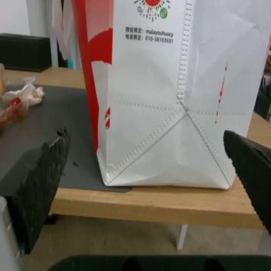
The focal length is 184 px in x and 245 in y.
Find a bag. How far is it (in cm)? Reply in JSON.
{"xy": [174, 94], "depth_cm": 23.5}
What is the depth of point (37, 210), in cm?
8.4
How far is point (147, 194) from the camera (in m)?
0.270
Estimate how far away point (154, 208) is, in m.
0.256
